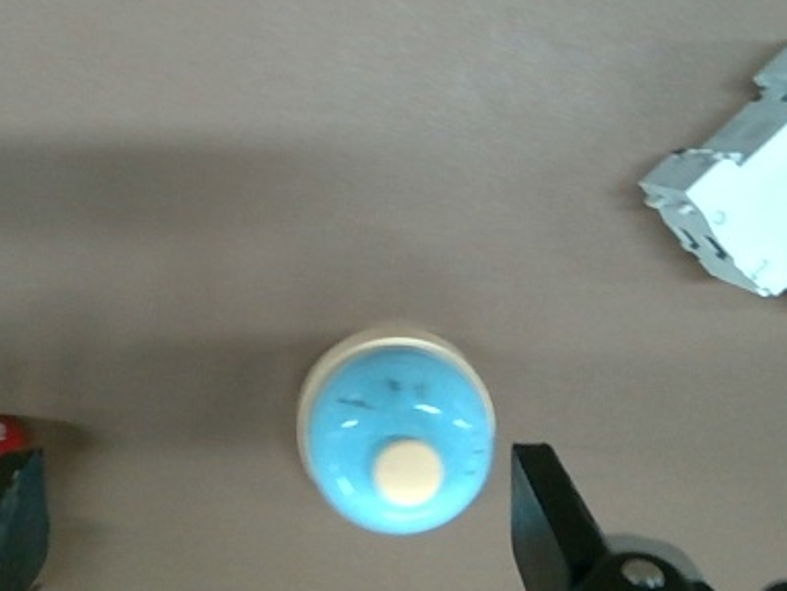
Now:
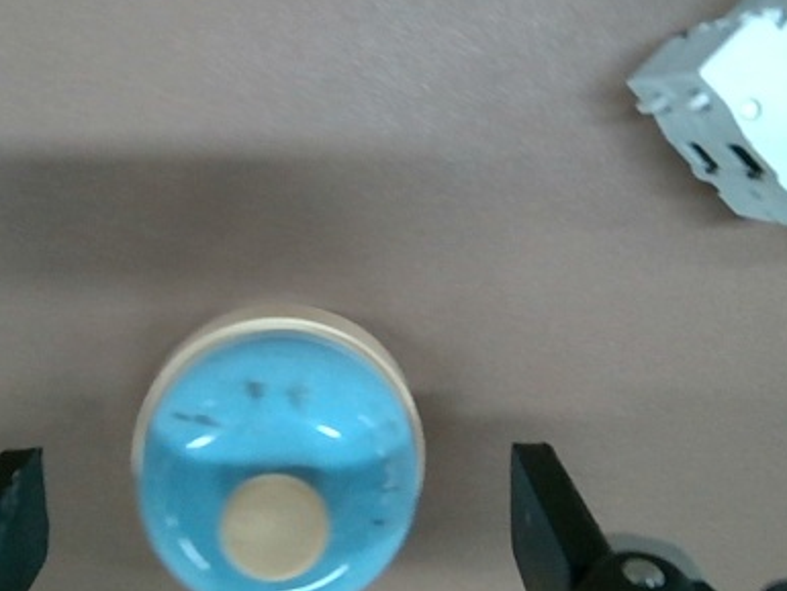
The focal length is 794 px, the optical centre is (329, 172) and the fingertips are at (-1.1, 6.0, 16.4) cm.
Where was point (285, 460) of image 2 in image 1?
[414, 430]
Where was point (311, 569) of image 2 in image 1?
[431, 499]
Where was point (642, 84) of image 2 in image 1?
[650, 187]
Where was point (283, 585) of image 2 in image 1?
[414, 510]
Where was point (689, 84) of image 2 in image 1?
[680, 197]
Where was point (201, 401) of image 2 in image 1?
[357, 392]
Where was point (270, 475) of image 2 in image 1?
[405, 439]
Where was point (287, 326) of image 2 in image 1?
[408, 343]
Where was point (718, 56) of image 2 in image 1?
[698, 183]
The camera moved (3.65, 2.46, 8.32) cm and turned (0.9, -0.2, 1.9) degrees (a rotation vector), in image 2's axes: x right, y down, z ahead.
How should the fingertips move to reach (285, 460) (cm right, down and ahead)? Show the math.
Match in image 1: (414, 430)
Lens distortion: small
Corrected for the turn = (414, 430) rotated by (-0.9, 0.2, -1.9) degrees = (426, 441)
Shift in x = 426 - 285 = 141 px
Pixels from centre = 426 - 329 = 97 px
Depth = (focal length * move right - pixels from centre * move ahead) / shift = (794 * 3.65 - 97 * 8.32) / 141 = (2898.1 - 807.04) / 141 = 2091.06 / 141 = 14.8 cm
Right of the camera = (x - centre x) * depth / focal length = (285 - 329) * 14.8 / 794 = -0.8 cm
Down from the camera = (y - centre y) * depth / focal length = (460 - 172) * 14.8 / 794 = 5.4 cm
From the fingertips = (right, down, depth) - fingertips = (-0.8, 5.4, 14.8) - (-1.1, 6.0, 16.4) = (0.3, -0.6, -1.6) cm
Would closing now pinch that exact spot? yes
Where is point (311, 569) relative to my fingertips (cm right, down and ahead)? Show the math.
Match in image 1: (431, 499)
Lens distortion: small
Corrected for the turn = (431, 499) rotated by (-0.9, 0.2, -1.9) degrees = (446, 510)
Shift in x = 446 - 311 = 135 px
Pixels from centre = 446 - 329 = 117 px
Depth = (focal length * move right - pixels from centre * move ahead) / shift = (794 * 3.65 - 117 * 8.32) / 135 = (2898.1 - 973.44) / 135 = 1924.66 / 135 = 14.3 cm
Right of the camera = (x - centre x) * depth / focal length = (311 - 329) * 14.3 / 794 = -0.3 cm
Down from the camera = (y - centre y) * depth / focal length = (569 - 172) * 14.3 / 794 = 7.2 cm
From the fingertips = (right, down, depth) - fingertips = (-0.3, 7.2, 14.3) - (-1.1, 6.0, 16.4) = (0.8, 1.2, -2.1) cm
Would closing now pinch that exact spot? yes
